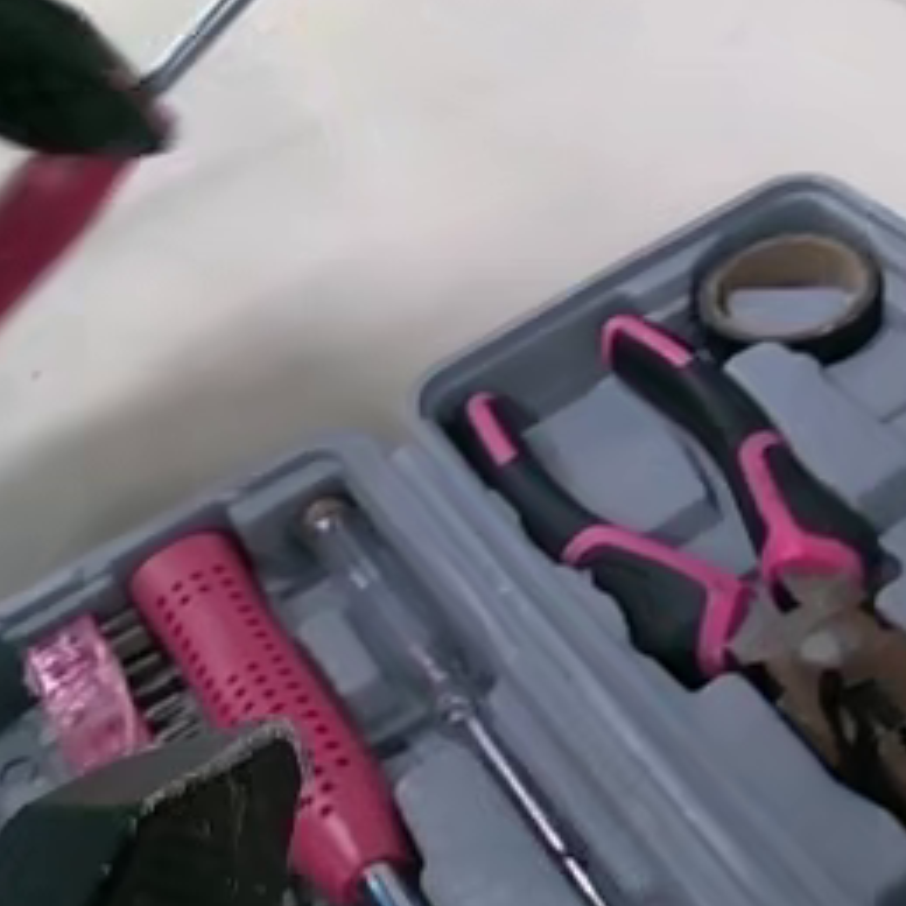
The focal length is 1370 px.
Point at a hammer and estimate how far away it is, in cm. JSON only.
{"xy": [365, 897], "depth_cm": 23.2}
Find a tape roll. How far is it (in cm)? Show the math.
Position in the image: (781, 274)
Endpoints: (701, 276), (881, 303)
Size in the image = sqrt((881 - 701)**2 + (303 - 276)**2) = 182 px
Actual size ~ 4.3 cm
Distance from the camera = focal length * actual size / size in the image = 1370 * 4.3 / 182 = 32.4 cm
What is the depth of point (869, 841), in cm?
21.9
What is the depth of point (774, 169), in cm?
37.4
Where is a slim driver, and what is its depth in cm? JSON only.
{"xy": [491, 757], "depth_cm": 24.4}
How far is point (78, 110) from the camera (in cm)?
26.6
